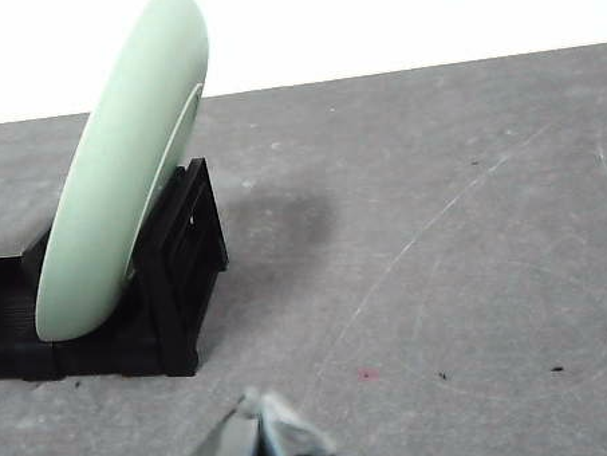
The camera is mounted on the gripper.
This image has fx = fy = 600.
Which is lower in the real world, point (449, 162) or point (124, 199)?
point (449, 162)
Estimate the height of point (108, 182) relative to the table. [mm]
approx. 124 millimetres
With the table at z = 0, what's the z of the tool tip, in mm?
approx. 118 millimetres
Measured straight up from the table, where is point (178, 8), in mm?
approx. 171 millimetres
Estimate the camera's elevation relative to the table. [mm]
approx. 214 millimetres
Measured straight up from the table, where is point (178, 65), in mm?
approx. 152 millimetres
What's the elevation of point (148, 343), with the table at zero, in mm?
approx. 21 millimetres
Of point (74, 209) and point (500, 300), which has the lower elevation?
point (500, 300)
